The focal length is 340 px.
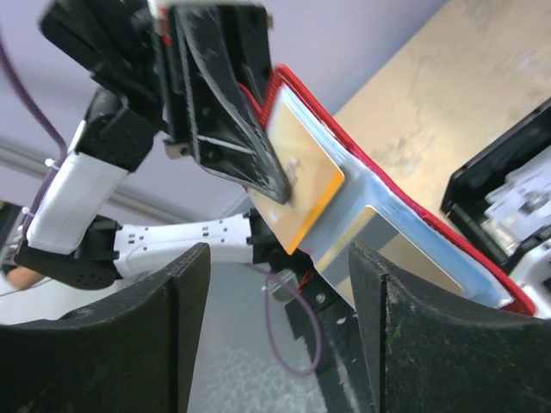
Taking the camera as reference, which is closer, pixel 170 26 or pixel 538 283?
pixel 170 26

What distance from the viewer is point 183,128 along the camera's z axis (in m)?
0.237

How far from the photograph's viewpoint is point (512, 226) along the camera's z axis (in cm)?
38.1

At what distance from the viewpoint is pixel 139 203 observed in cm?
77.5

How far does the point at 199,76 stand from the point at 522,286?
14.30 inches

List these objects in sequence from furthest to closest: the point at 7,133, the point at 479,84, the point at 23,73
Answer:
the point at 7,133, the point at 23,73, the point at 479,84

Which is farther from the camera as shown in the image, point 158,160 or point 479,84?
point 158,160

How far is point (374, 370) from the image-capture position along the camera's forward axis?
10.8 centimetres

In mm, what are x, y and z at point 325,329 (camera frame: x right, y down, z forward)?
(71, 188, 534)

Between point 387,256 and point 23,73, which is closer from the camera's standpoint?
point 387,256

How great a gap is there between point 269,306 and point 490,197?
410 mm

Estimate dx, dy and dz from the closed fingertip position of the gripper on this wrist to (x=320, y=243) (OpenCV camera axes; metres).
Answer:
(0.025, 0.003, 0.054)

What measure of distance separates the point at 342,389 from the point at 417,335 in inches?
18.46

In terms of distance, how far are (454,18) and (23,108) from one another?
2.513 feet

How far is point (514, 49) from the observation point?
48.3 cm

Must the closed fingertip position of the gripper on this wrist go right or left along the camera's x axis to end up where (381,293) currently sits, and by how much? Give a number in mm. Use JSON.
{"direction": "right", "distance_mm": 31}

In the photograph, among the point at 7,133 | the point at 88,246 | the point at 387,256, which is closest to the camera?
the point at 387,256

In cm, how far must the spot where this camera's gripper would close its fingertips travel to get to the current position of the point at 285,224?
6.4

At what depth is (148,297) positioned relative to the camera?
8.4cm

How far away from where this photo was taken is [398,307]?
8.6 cm

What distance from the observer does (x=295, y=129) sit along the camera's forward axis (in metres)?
0.172

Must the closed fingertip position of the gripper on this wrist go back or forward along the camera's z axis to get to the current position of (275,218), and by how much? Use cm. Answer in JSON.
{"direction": "forward", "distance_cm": 7.2}

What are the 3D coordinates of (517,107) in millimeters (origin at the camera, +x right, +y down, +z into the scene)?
(320, -141, 451)

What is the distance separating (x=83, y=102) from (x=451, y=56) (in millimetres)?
640

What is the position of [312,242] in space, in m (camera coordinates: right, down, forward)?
(0.020, 0.019, 0.209)

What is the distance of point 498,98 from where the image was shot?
475 mm

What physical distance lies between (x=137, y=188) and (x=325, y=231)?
0.680 m
